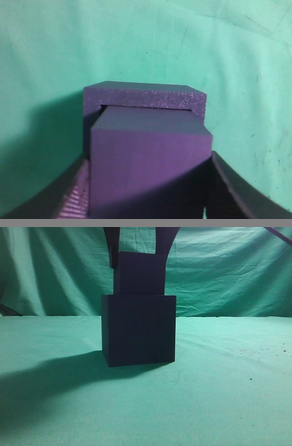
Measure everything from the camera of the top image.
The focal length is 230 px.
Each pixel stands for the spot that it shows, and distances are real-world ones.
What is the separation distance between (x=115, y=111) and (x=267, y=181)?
214mm

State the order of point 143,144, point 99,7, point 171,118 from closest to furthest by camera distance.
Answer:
point 143,144, point 171,118, point 99,7

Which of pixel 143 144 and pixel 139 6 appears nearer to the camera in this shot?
pixel 143 144

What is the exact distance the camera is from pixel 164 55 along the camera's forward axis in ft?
0.764

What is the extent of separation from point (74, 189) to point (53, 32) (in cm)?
17.9

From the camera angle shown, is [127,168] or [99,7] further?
[99,7]

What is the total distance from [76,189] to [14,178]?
7.59 inches

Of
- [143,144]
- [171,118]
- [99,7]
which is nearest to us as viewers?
[143,144]

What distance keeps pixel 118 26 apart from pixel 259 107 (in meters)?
0.168

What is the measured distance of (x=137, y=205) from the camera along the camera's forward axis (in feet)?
0.350

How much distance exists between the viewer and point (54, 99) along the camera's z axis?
0.231 m

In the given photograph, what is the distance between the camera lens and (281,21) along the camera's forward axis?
0.755ft

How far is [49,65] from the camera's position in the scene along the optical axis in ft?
0.740

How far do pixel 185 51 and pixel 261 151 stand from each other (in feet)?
0.446

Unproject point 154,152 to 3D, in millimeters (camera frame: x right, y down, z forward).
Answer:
(4, 19, 102)

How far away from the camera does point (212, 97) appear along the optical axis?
242mm

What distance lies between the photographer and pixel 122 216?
0.106 meters

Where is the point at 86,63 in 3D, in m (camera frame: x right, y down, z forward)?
(-0.059, -0.046, 0.229)

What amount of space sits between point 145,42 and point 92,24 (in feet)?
0.176

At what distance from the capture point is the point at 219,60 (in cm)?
23.7

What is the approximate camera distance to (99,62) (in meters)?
0.230

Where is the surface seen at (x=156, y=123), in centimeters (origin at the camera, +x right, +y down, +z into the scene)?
(0.5, 0.7, 11.2)

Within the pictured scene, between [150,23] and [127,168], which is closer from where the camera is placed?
[127,168]
